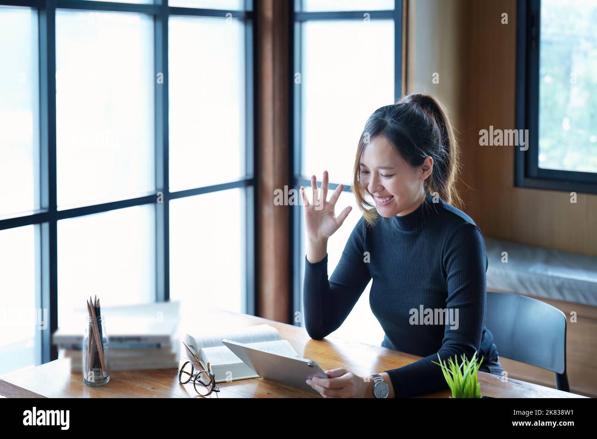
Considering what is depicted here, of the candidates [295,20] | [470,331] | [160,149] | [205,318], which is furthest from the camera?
[295,20]

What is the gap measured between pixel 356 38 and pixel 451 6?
511mm

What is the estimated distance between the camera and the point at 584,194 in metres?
3.43

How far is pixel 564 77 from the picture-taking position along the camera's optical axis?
345 centimetres

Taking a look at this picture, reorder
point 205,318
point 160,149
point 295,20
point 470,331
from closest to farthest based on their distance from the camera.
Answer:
point 470,331 < point 205,318 < point 160,149 < point 295,20

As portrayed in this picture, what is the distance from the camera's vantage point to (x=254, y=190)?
3715mm

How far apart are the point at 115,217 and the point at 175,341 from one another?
1258 mm

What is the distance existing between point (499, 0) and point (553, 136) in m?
0.75

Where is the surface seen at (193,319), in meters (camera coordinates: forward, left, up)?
(2.20, 0.33, -0.32)

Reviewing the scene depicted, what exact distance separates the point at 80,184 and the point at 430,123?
56.4 inches

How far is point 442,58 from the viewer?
3430 millimetres

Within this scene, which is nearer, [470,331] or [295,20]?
[470,331]

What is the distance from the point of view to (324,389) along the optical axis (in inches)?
63.5

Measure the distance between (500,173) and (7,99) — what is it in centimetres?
245

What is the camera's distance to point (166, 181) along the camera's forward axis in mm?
3098

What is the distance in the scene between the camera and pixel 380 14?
10.8ft

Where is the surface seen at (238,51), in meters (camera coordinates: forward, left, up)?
(3.52, 0.31, 0.85)

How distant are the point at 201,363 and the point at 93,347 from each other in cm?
30

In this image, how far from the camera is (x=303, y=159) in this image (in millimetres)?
3725

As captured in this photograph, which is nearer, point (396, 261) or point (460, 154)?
point (396, 261)

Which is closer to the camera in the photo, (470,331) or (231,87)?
(470,331)

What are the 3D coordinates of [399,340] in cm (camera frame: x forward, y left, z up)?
(205, -30, -36)

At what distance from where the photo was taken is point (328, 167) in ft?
12.0
